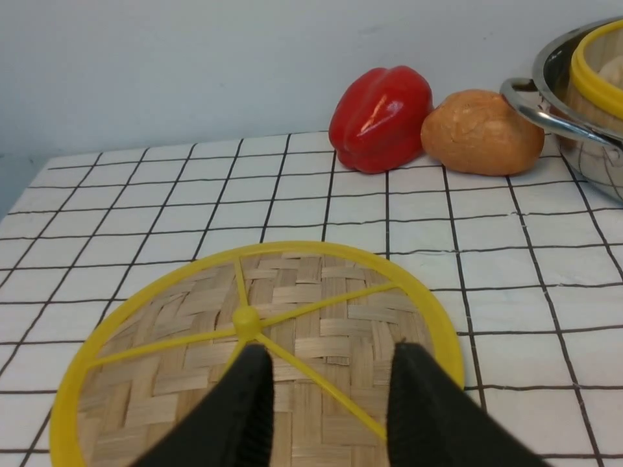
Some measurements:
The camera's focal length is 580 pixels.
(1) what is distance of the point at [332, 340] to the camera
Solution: 30.4 centimeters
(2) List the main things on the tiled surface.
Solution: Woven lid, pepper, potato-like item, metal container with a rimmed item inside
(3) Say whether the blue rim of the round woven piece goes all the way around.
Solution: The rim is yellow, not blue.
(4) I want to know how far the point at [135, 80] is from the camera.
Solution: 51.6 centimeters
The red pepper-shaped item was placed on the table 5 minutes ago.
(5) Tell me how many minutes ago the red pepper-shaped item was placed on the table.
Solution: It was placed on the table 5 minutes ago.
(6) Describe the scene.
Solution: A round woven piece with a yellow rim and a small knob lies on a white tiled surface with dark lines. Behind it are a red pepper and a brown potato-like item, with a shiny metal container holding a yellow-rimmed item at the right edge. Dark gripper fingers reach in from the bottom.
